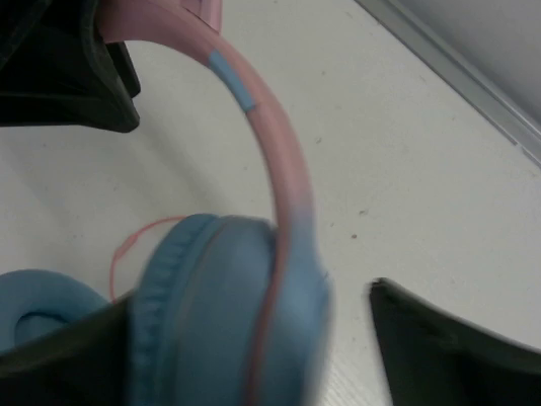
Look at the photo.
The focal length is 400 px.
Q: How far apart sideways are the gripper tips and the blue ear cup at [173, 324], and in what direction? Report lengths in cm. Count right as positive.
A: -2.4
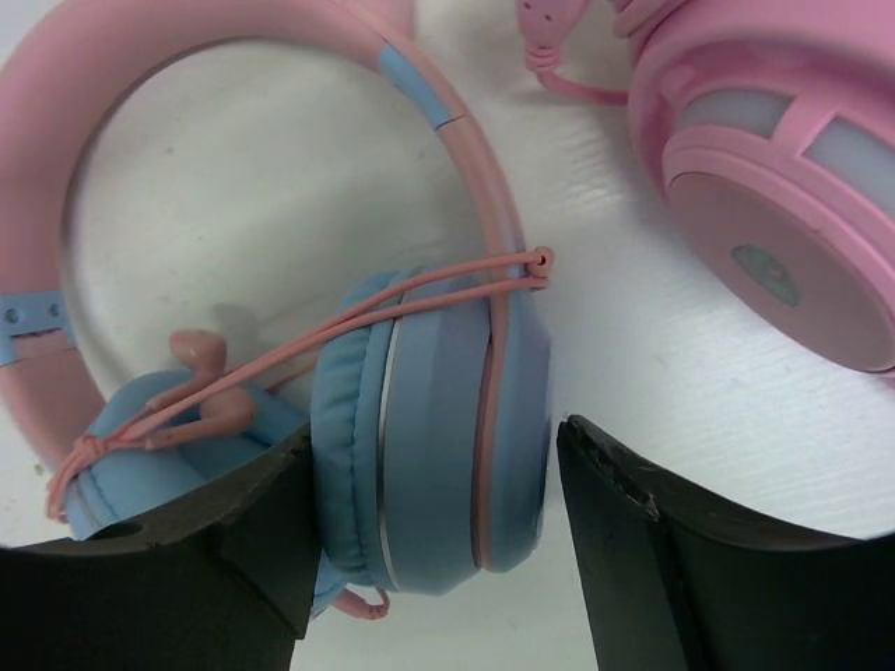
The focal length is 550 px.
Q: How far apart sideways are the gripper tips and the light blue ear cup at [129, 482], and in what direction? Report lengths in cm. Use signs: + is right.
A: -7.9
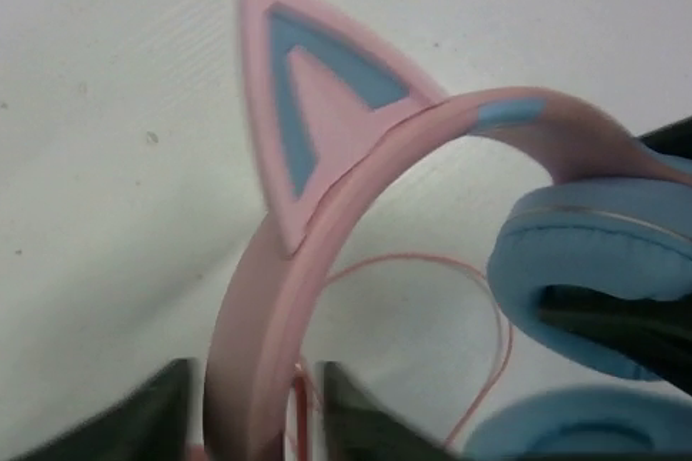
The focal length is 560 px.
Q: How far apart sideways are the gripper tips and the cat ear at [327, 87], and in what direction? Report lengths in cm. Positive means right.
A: +1.8
